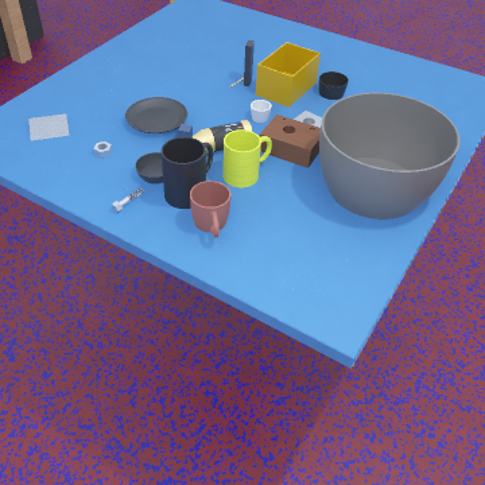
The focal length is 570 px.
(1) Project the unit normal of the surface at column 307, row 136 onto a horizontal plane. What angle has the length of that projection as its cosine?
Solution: About 89 deg
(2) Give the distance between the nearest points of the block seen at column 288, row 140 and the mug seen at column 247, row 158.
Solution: About 3 cm
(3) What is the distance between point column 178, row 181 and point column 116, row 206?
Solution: About 13 cm
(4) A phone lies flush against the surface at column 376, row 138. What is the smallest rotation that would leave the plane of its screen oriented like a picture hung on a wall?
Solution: About 18 deg
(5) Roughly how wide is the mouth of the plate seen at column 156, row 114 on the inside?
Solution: About 13 cm
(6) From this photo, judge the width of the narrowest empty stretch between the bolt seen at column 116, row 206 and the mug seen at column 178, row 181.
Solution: About 4 cm
